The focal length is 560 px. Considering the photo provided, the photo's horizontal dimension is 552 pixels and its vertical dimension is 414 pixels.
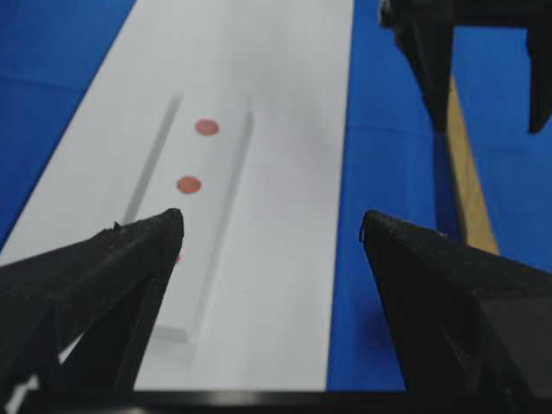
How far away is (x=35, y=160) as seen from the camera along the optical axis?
0.434 m

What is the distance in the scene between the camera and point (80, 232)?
0.396 m

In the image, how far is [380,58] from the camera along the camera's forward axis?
559 millimetres

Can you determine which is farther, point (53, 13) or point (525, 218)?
point (53, 13)

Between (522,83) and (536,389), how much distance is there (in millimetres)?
541

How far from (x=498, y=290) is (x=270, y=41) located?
49.8 cm

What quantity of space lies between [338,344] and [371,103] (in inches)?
9.64

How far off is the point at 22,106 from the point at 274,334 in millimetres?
294

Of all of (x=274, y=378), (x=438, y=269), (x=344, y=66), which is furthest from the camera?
(x=344, y=66)

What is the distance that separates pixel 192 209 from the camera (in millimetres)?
396

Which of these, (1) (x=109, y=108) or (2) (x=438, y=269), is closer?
(2) (x=438, y=269)

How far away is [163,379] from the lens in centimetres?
33.6

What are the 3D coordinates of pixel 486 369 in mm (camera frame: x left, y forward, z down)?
(-34, 89, 26)

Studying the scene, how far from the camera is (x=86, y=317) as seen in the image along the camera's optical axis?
102 millimetres

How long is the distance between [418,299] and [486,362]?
3.0 centimetres

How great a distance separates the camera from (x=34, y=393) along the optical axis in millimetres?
86

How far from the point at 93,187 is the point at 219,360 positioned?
16.9 centimetres

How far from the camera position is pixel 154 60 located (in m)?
0.522

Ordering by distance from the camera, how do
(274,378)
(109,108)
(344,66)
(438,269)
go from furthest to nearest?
1. (344,66)
2. (109,108)
3. (274,378)
4. (438,269)

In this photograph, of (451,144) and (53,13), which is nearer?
(451,144)

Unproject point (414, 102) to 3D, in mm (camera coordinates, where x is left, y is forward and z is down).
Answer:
(-130, 522, -98)

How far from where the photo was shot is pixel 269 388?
1.114ft

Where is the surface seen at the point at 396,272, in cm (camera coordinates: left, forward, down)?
(-2.9, 13.5, 1.6)
